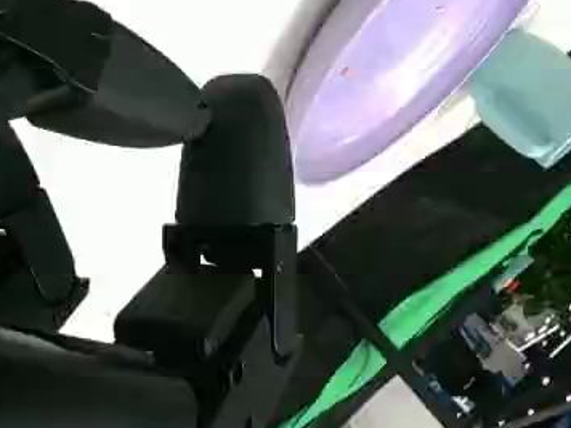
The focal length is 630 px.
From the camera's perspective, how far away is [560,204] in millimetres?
1125

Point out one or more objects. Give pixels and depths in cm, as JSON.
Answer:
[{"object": "mug", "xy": [542, 101], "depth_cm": 50.5}, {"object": "plate", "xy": [432, 15], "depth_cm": 37.4}]

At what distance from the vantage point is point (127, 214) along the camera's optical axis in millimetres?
308

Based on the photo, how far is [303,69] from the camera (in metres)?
0.296

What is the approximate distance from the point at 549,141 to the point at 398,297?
476mm

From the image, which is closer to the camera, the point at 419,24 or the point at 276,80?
the point at 276,80

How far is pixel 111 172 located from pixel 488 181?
824mm

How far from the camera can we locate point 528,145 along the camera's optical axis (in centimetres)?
50.9

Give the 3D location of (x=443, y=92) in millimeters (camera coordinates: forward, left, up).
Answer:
(437, -104, 81)

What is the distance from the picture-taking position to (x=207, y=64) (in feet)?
0.836

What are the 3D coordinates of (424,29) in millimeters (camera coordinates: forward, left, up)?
(384, -80, 108)

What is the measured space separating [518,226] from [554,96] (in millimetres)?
527

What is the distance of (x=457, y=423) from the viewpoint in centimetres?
85.7

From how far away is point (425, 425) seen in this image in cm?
177.6

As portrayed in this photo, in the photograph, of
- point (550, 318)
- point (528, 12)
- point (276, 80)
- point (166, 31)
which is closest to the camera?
point (166, 31)

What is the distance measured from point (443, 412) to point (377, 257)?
234mm

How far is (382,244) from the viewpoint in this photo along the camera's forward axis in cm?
95.7

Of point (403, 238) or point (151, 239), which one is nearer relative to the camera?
point (151, 239)
